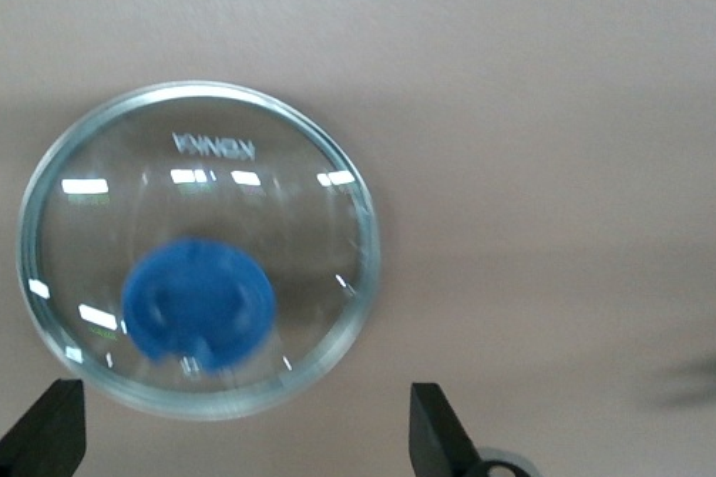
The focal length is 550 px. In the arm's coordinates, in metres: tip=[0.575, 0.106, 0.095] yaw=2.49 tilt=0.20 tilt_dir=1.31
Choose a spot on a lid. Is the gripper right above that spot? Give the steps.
Lid: pixel (199, 249)
Spot straight below the gripper: (247, 299)
Error right in the image ≈ -0.018 m
Error up in the image ≈ 0.022 m
Image right, in the arm's axes = (cos(yaw), sin(yaw)) = (cos(2.49), sin(2.49)) = (-0.795, 0.606)
Image up, in the arm's axes = (-sin(yaw), cos(yaw)) = (-0.606, -0.795)
Move = error right × image right + error up × image up = -0.018 × (-0.795, 0.606) + 0.022 × (-0.606, -0.795) = (0.001, -0.028) m
Goal = tip + move = (0.575, 0.106) + (0.001, -0.028) = (0.576, 0.078) m
Distance to move = √(0.001² + (-0.028)²) = 0.028 m
Lined up (within 0.02 m)? 0.028 ≥ 0.02, so no
